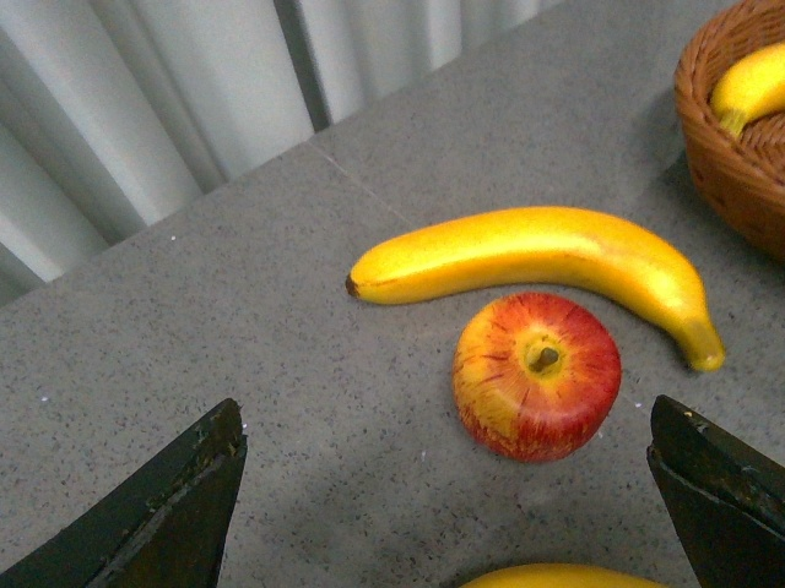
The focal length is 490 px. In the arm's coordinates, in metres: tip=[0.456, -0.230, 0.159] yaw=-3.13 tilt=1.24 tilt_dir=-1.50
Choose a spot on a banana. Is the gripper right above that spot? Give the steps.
Banana: at (597, 251)
Where the gripper would land: (464, 556)
Offset right in the picture ≈ 0.082 m
Offset up in the picture ≈ 0.134 m
Picture right, in the arm's axes = (cos(yaw), sin(yaw)) = (cos(-3.13), sin(-3.13)) = (-1.000, -0.012)
Picture up, in the arm's axes = (-sin(yaw), cos(yaw)) = (0.012, -1.000)
Move = offset right × picture right + offset up × picture up = 0.082 × (-1.000, -0.012) + 0.134 × (0.012, -1.000) = (-0.080, -0.135) m
Goal = tip + move = (0.456, -0.230) + (-0.080, -0.135) = (0.376, -0.365) m
Distance to move = √((-0.080)² + (-0.135)²) = 0.157 m
Lined up (within 0.02 m)? 0.157 ≥ 0.02, so no
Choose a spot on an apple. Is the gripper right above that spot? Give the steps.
Apple: at (535, 364)
Where the gripper would land: (464, 556)
Offset right in the picture ≈ 0.035 m
Offset up in the picture ≈ 0.057 m
Picture right, in the arm's axes = (cos(yaw), sin(yaw)) = (cos(-3.13), sin(-3.13)) = (-1.000, -0.012)
Picture up, in the arm's axes = (-sin(yaw), cos(yaw)) = (0.012, -1.000)
Move = offset right × picture right + offset up × picture up = 0.035 × (-1.000, -0.012) + 0.057 × (0.012, -1.000) = (-0.034, -0.057) m
Goal = tip + move = (0.456, -0.230) + (-0.034, -0.057) = (0.422, -0.287) m
Distance to move = √((-0.034)² + (-0.057)²) = 0.066 m
Lined up (within 0.02 m)? 0.066 ≥ 0.02, so no
